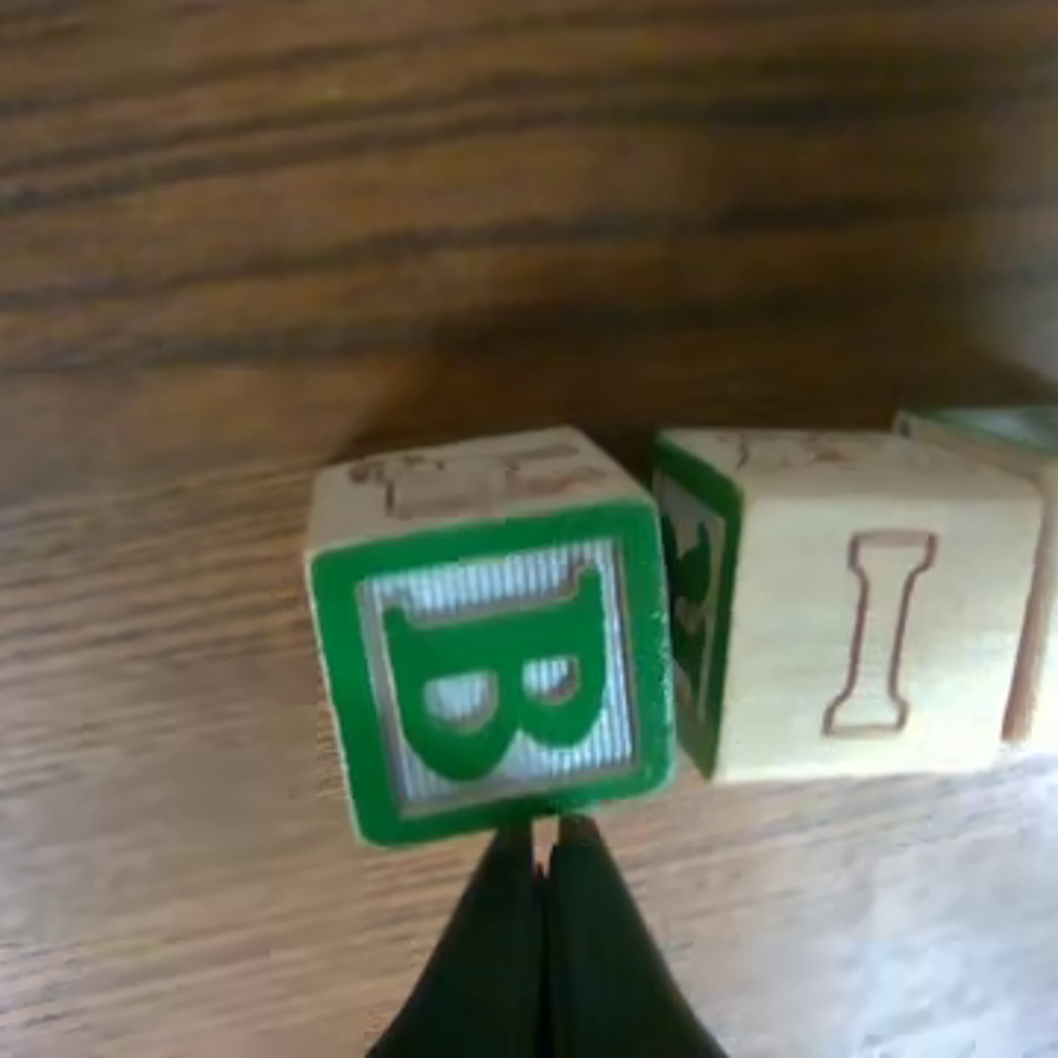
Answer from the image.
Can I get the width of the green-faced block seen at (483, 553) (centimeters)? 2.9 centimeters
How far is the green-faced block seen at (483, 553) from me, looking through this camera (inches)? 3.2 inches
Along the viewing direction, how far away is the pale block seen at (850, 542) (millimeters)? 86 millimeters
